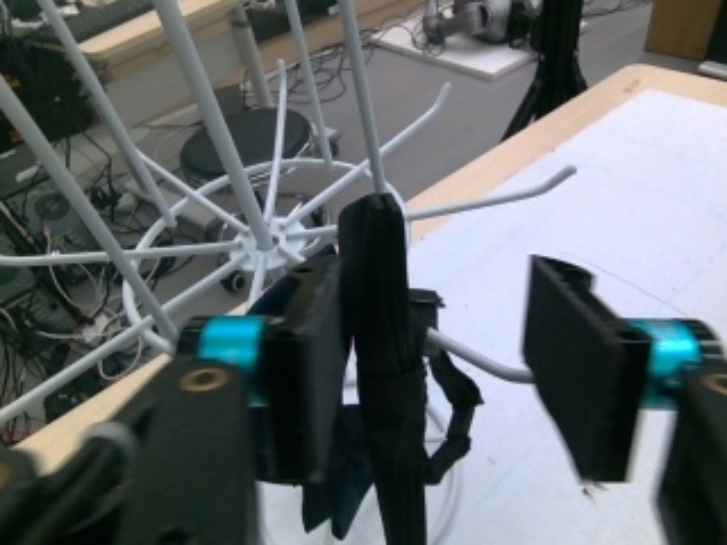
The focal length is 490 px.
the point at (410,493) camera depth (feet):
0.4
which farther the point at (239,62) or the point at (298,355):
point at (239,62)
the point at (437,137) observed depth (feet):
6.2
the point at (594,28) camera range (feet):
7.9
depth to the point at (671,46) (feet):
6.5
